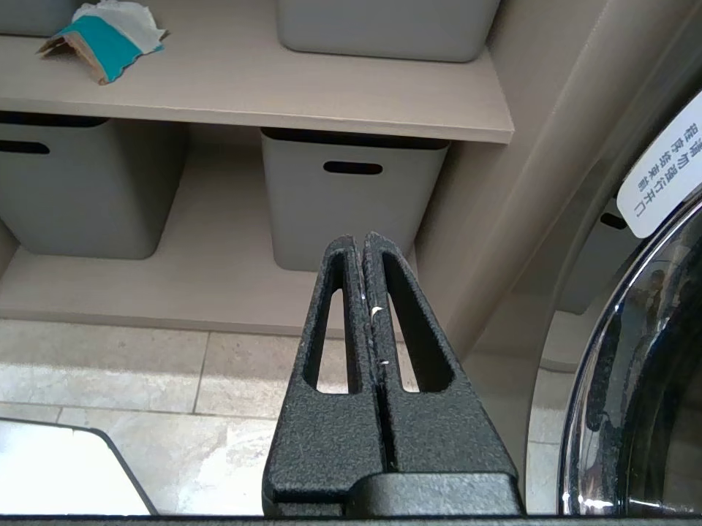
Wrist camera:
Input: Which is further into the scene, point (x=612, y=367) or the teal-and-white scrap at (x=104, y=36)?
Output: teal-and-white scrap at (x=104, y=36)
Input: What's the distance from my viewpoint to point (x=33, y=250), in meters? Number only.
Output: 0.811
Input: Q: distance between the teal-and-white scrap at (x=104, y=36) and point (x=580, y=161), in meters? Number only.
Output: 0.518
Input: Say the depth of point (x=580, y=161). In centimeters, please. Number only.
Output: 46.7
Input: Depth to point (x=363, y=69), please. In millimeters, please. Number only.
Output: 558
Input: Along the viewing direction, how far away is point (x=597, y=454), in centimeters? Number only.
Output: 31.2
